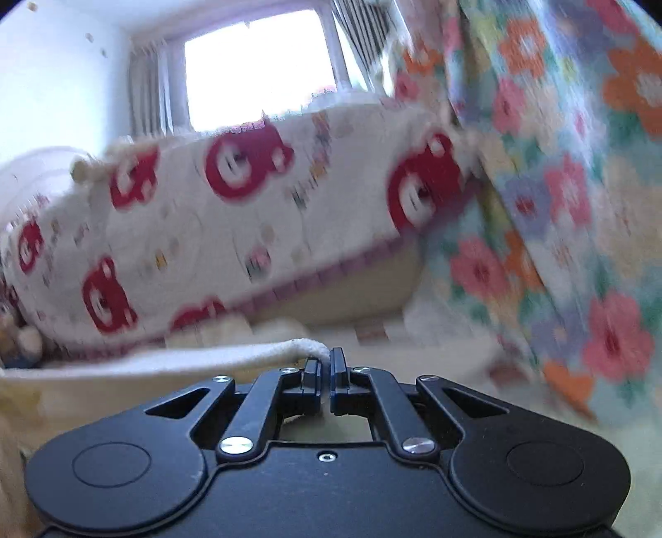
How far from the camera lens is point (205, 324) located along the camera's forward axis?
718 millimetres

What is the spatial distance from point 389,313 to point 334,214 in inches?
11.39

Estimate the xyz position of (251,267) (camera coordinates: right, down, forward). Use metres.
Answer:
(-0.189, -0.043, 0.748)

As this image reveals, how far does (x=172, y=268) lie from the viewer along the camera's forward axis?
29.30 inches

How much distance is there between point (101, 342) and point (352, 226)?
83.3 cm

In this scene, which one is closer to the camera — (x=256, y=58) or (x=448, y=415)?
(x=448, y=415)

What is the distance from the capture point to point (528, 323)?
51.4 cm

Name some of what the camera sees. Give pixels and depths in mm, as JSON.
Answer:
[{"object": "flower-print blanket", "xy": [558, 186], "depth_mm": 424}, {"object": "bear-print quilt", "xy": [232, 231], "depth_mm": 728}]

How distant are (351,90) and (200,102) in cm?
221.2

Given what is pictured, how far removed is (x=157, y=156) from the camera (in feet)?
2.287

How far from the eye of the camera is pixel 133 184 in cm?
70.6

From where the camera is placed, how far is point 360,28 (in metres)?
1.900

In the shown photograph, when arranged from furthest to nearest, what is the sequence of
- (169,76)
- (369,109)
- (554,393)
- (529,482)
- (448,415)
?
(169,76), (369,109), (554,393), (448,415), (529,482)

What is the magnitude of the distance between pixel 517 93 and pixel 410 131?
28.5 cm

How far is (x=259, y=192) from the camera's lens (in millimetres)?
710

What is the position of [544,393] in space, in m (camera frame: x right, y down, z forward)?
(0.325, 0.164, 0.353)

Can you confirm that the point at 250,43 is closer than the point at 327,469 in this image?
No

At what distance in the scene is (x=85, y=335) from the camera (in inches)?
29.60
